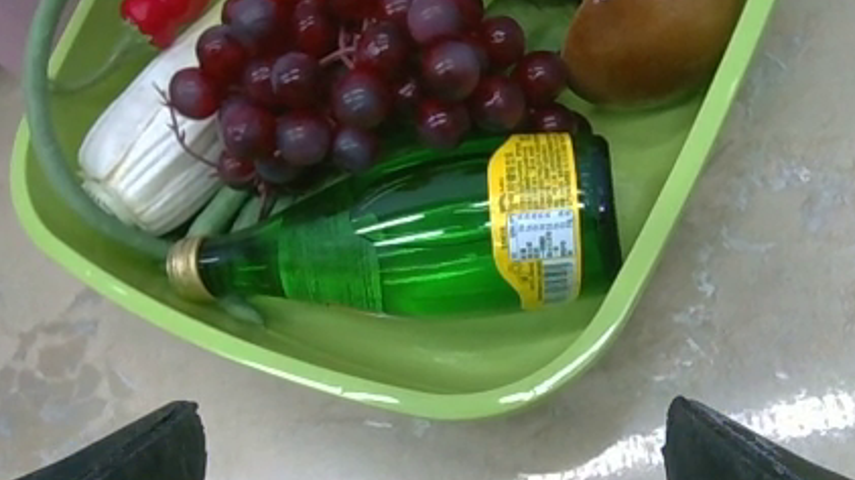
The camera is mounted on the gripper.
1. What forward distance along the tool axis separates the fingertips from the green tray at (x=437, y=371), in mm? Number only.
117
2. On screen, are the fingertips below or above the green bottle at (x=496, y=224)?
below
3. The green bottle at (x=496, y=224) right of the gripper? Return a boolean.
true
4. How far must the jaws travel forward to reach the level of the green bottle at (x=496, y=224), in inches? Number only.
4.9
